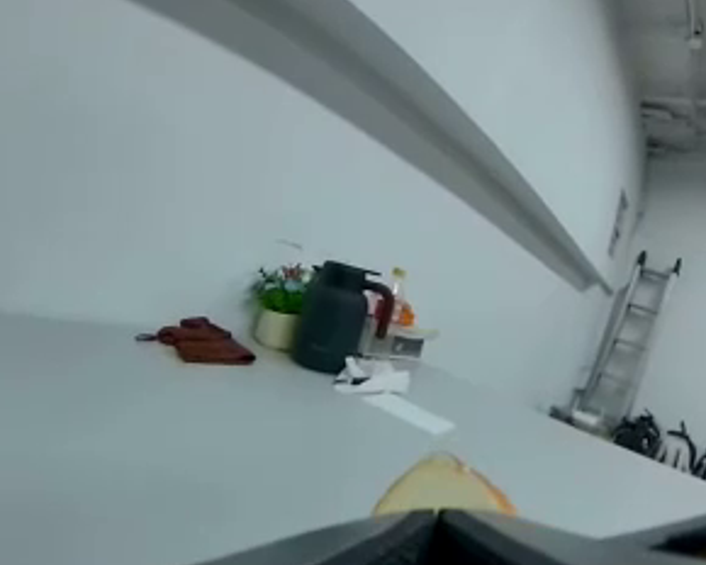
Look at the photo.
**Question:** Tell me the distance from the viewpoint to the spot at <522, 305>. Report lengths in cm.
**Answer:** 175.2 centimetres.

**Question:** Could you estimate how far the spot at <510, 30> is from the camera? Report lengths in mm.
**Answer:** 996 millimetres.

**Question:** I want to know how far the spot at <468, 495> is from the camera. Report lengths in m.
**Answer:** 0.175 metres.

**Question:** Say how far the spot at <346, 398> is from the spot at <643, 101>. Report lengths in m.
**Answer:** 3.298 metres.

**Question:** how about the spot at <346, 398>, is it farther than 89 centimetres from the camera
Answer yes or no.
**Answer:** No.

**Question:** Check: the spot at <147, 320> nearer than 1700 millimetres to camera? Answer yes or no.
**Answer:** Yes.

